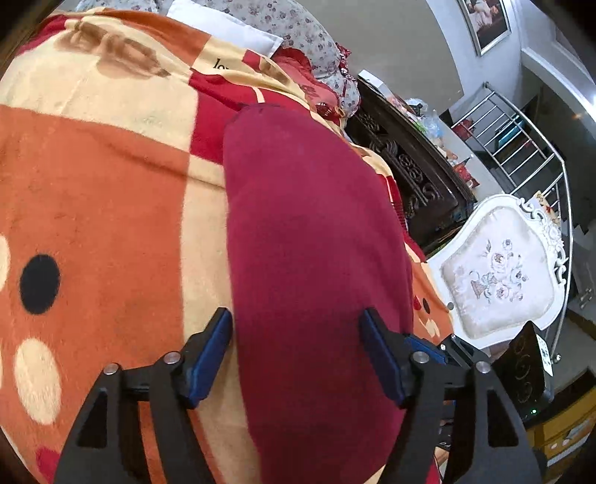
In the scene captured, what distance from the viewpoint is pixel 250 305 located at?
11.4cm

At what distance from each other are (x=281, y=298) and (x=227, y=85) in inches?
14.29

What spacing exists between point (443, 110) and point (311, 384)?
243.7 cm

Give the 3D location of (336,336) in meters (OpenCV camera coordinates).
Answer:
(0.021, 0.044, 0.111)

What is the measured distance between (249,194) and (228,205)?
21 mm

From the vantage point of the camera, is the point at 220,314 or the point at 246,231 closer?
the point at 220,314

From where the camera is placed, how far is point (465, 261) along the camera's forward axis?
1.998 ft

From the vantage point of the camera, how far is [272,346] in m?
0.11

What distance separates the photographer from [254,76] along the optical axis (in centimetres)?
32.7

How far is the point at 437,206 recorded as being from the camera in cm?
87.5

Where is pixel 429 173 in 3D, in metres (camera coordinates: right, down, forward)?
(0.615, -0.352, 0.887)

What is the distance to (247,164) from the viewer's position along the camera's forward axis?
0.484 feet

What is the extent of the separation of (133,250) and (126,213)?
22 mm

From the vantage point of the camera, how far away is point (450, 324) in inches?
16.02

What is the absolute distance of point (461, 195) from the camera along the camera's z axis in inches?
30.78

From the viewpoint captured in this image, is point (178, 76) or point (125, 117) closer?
point (125, 117)

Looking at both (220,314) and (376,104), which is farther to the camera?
(376,104)
